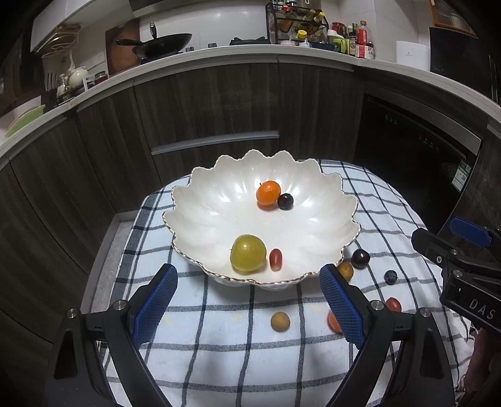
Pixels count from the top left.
> Would the gripper, opening to 8 centimeters, be too small for the green plum? Return JSON.
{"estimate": false}
> What is the camera-frame offset (left/right, up/down, forward/back) of the white scalloped bowl at x=216, y=208 relative to the green plum at x=247, y=256? Use centimetres. No need to be exact. Use signs: + is right and down and forward. Return JSON.
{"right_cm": -6, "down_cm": -6, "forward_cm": 12}
